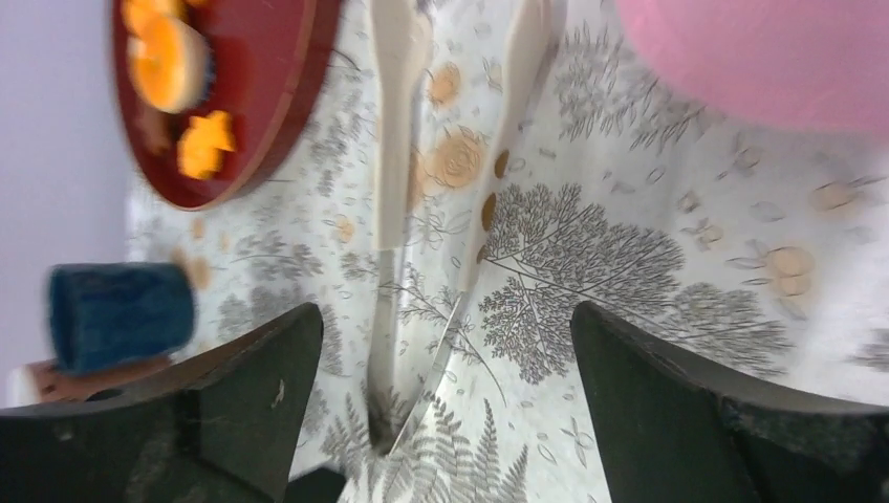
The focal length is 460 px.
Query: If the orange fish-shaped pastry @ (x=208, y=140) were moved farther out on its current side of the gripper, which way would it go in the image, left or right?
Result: Left.
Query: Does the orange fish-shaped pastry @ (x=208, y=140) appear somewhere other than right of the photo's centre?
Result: Yes.
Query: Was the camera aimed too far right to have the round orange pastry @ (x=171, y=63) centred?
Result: Yes.
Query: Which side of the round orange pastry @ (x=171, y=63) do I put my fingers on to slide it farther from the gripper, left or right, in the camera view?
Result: Right.
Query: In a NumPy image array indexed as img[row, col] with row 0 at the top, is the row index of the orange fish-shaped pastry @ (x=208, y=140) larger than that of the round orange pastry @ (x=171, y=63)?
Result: Yes.
